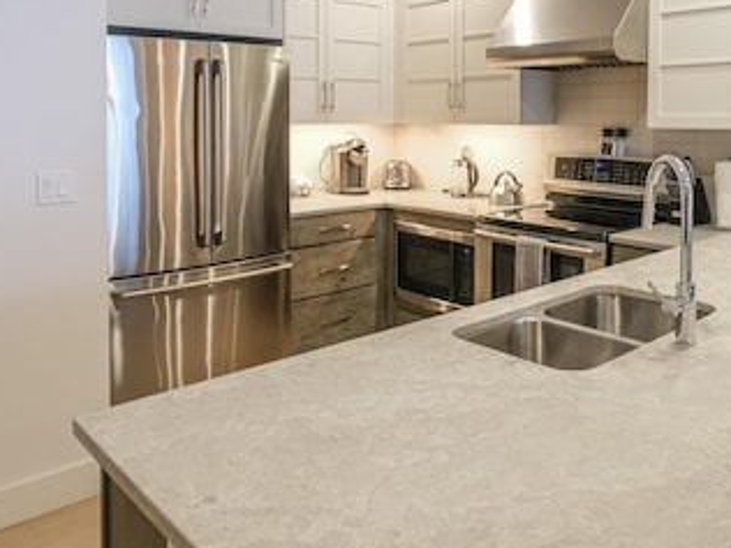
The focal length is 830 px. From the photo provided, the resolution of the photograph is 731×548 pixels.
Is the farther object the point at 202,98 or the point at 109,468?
the point at 202,98

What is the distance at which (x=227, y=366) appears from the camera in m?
3.78

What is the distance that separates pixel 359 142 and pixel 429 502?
4.06 meters

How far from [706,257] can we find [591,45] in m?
1.23

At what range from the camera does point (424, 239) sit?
171 inches

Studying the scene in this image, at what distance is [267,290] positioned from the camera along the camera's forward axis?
3.89 m

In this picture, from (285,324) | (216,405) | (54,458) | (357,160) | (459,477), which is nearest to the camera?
(459,477)

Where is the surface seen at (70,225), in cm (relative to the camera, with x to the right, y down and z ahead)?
(-105, -17, 306)

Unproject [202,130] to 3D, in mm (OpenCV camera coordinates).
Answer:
(-668, -593, 3520)

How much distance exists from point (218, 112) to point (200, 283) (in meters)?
0.73

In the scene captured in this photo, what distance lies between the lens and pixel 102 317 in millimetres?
3192

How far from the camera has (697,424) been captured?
1.30 meters

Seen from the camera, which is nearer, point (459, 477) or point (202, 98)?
point (459, 477)

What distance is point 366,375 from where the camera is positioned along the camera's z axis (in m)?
1.60

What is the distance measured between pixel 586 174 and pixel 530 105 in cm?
46

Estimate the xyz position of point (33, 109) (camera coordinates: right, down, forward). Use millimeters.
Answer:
(-1117, -554, 2924)

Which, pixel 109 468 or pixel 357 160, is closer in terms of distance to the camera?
pixel 109 468

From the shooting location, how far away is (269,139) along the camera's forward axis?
3787mm

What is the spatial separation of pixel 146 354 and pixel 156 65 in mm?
1155

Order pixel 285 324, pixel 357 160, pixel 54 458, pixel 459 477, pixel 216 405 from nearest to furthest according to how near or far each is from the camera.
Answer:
1. pixel 459 477
2. pixel 216 405
3. pixel 54 458
4. pixel 285 324
5. pixel 357 160

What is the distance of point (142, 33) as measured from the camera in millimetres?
3625

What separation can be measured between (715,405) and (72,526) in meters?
2.36

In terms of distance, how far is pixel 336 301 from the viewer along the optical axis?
4378mm
